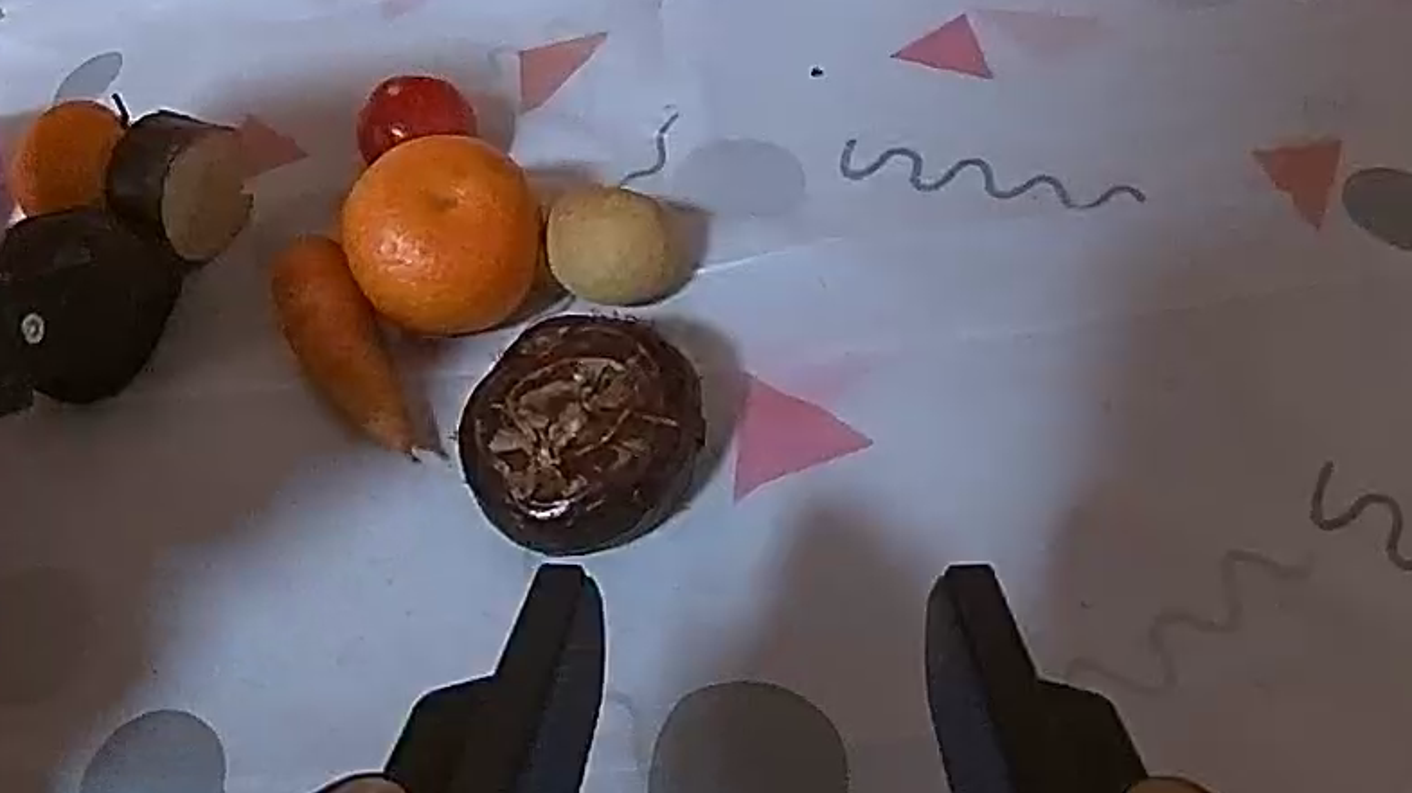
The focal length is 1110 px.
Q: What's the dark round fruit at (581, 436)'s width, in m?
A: It's about 0.043 m across.
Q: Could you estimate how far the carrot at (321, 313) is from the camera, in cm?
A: About 20.9 cm from the camera.
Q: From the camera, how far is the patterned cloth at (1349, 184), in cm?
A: The patterned cloth at (1349, 184) sits about 23.0 cm away.
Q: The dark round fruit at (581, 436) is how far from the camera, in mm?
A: It's about 179 mm away.
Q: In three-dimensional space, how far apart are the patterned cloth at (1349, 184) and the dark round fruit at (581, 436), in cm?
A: Looks like 18.0 cm.
